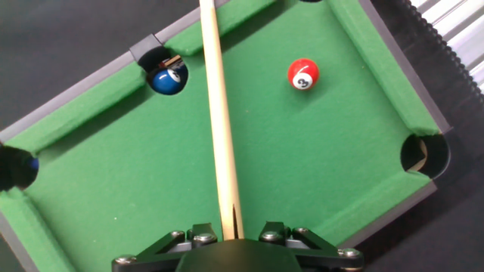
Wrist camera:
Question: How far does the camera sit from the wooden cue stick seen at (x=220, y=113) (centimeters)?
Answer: Estimated at 26.1 centimeters.

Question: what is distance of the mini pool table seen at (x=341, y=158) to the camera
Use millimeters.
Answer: Estimated at 290 millimeters.

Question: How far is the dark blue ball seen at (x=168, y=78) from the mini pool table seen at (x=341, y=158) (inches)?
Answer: I get 6.4 inches.

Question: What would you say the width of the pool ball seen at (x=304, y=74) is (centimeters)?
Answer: 2.3 centimeters wide.

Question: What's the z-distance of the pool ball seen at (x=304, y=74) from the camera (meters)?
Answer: The pool ball seen at (x=304, y=74) sits about 0.266 meters away.

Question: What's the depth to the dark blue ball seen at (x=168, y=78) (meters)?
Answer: I'd say 0.289 meters.

